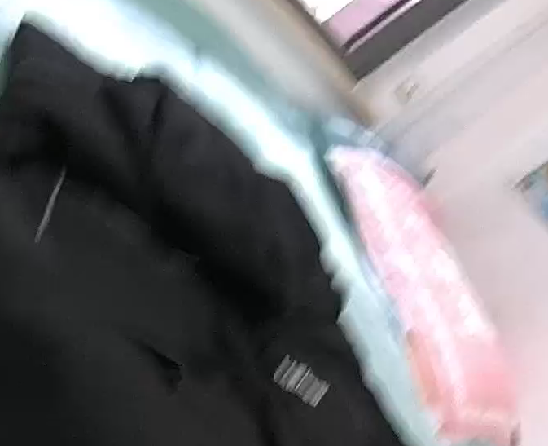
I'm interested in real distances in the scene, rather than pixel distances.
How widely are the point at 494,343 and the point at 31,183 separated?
98.9 centimetres

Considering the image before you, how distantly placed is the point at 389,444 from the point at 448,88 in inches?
47.64

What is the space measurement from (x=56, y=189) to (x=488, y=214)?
1.29 meters

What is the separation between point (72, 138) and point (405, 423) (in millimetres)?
559

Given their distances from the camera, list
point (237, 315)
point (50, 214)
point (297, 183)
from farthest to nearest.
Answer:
point (297, 183)
point (237, 315)
point (50, 214)

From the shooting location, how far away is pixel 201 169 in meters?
0.36

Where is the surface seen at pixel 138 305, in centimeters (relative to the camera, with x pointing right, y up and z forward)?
(-7.9, -4.7, 28.4)

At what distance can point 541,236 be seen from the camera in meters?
1.24

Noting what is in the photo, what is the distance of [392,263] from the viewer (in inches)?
40.79

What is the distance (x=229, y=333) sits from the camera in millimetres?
363

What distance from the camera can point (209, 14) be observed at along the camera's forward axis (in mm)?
1087

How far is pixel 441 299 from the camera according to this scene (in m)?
0.99

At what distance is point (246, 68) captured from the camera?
115.1 cm

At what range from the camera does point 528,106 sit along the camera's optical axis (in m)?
1.32

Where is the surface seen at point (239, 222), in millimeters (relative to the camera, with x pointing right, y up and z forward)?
(-25, 1, 376)

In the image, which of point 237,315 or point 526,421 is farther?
point 526,421

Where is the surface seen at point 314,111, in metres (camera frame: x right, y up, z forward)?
(0.117, 0.308, 1.360)

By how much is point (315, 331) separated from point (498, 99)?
1.16 meters

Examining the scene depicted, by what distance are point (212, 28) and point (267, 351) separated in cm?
89.0

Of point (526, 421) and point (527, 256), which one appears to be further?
point (527, 256)

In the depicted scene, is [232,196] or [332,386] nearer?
[232,196]

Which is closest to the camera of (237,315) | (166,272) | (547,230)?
(166,272)

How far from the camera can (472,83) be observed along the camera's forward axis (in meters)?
1.38
